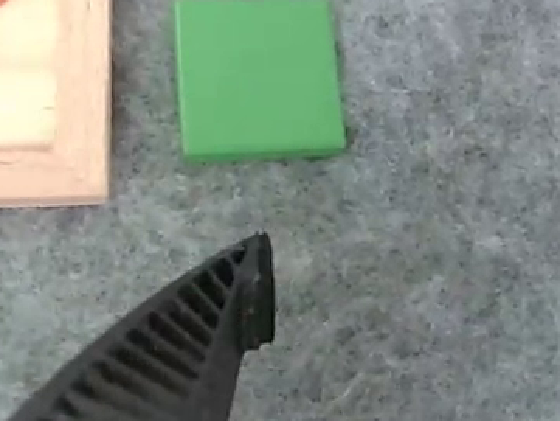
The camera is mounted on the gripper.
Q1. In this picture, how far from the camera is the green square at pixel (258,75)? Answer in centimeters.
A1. approx. 15.3cm

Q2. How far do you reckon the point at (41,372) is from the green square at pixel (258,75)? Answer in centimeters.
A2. approx. 7.5cm

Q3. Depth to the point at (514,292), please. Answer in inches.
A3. approx. 6.5in

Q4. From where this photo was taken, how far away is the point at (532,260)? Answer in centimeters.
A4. approx. 16.7cm

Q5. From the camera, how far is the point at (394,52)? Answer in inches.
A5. approx. 6.6in

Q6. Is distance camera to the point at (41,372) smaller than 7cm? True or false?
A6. false

